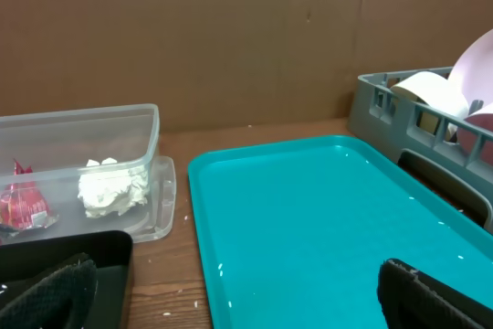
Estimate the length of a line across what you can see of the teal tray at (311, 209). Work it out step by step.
Actual size ≈ 31.3 cm
Edge pixels: (197, 233), (483, 230)
Size in the image = √((483 − 197)² + (233 − 230)²) = 286 px
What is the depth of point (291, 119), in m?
0.637
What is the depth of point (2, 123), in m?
0.411
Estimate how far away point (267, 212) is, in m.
0.377
